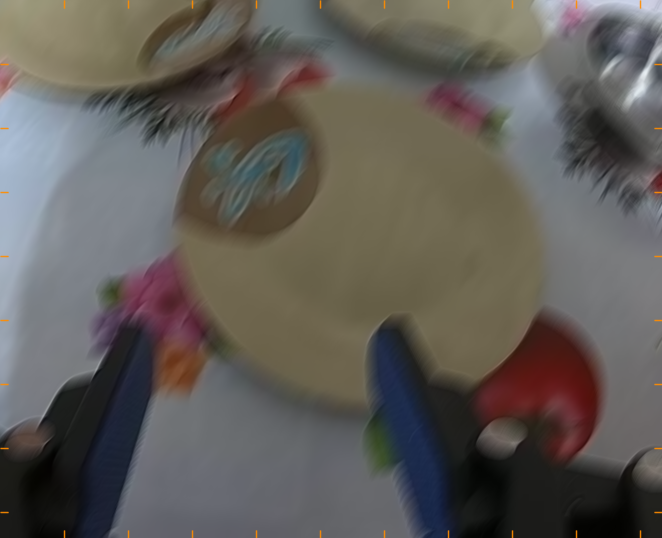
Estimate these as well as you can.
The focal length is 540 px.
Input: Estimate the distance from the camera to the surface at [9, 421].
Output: 16.2 centimetres
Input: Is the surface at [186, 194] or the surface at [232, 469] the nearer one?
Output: the surface at [232, 469]
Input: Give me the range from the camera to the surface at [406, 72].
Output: 27.8 centimetres
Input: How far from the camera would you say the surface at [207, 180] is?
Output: 20.9 centimetres
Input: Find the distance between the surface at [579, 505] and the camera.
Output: 7.4 centimetres
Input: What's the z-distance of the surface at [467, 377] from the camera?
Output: 18.7 centimetres
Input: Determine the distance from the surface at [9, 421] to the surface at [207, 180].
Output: 12.0 centimetres
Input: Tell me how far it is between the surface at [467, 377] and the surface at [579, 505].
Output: 11.3 centimetres
